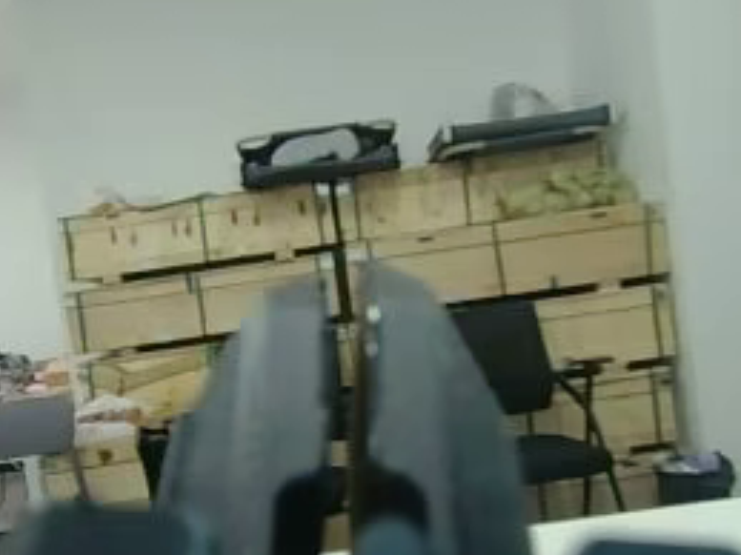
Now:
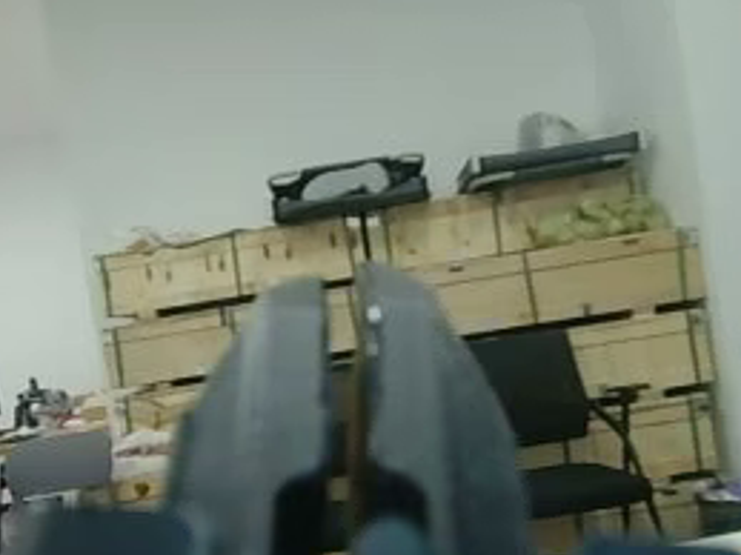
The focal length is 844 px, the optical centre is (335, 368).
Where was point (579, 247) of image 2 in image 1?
[547, 219]
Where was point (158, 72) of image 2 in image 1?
[125, 30]
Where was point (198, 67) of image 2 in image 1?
[167, 25]
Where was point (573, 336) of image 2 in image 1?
[540, 308]
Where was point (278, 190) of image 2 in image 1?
[247, 154]
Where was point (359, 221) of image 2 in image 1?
[328, 188]
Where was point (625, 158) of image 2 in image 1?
[595, 131]
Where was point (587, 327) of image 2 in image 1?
[554, 299]
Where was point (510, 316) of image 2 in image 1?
[479, 287]
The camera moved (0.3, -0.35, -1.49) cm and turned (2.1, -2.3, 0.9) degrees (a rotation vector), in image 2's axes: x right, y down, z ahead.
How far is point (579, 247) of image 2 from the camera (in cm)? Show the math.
Same point in image 1: (547, 219)
Lens distortion: small
With the camera's turn undone = (547, 219) rotated by (-2.1, 2.3, -0.9) degrees = (580, 246)
Parallax in x = 580 - 579 = 1 px, too small to triangulate
Estimated depth ≈ 340.4 cm
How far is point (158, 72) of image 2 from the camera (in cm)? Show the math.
Same point in image 1: (125, 30)
Lens distortion: small
With the camera's turn undone = (125, 30) rotated by (-2.1, 2.3, -0.9) degrees = (158, 71)
Parallax in y = 71 - 72 = -1 px, too small to triangulate
Estimated depth ≈ 374.7 cm
